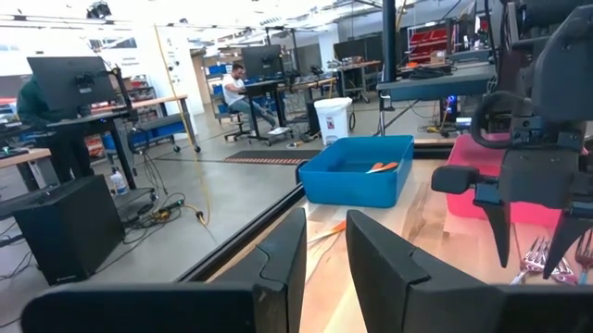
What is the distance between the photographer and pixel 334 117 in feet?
12.452

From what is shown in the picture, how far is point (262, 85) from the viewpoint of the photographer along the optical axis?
186.42 inches

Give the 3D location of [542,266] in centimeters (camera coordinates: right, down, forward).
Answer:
(27.2, 10.9, 33.2)

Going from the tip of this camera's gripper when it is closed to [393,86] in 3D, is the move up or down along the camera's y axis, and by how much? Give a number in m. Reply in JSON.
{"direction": "up", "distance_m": 0.309}

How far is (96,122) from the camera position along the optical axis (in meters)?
2.780

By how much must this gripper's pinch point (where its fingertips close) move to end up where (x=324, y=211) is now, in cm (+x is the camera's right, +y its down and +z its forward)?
(3.6, 5.7, 43.8)

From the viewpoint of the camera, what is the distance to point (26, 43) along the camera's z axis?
399.4 cm

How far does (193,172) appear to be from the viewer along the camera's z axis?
13.401 ft

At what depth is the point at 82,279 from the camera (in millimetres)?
2048

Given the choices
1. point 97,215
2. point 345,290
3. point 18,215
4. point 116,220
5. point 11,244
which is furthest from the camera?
point 11,244

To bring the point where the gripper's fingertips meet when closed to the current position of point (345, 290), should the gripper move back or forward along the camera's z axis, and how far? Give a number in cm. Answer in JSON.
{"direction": "forward", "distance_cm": 23.8}

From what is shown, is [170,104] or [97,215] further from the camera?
[170,104]

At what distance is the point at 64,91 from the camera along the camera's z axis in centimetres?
249.5

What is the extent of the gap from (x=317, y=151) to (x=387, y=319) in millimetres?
4017

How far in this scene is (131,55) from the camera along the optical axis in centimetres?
503.8

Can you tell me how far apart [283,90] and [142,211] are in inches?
116.89

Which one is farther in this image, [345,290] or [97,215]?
[97,215]

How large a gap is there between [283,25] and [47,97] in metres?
3.960

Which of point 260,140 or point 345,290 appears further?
point 260,140

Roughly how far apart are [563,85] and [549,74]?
12 millimetres

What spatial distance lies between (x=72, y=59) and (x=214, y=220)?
186.4 cm

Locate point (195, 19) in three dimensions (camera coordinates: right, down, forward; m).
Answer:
(-1.798, -2.587, 5.141)

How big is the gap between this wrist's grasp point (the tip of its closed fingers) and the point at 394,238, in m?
0.033

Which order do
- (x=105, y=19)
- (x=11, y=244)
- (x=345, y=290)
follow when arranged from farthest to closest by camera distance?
(x=105, y=19)
(x=11, y=244)
(x=345, y=290)

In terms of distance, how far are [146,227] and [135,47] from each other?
378.0 centimetres

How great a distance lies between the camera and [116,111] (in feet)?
9.420

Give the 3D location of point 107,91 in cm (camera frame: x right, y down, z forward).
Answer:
(-184.5, -75.7, 286.7)
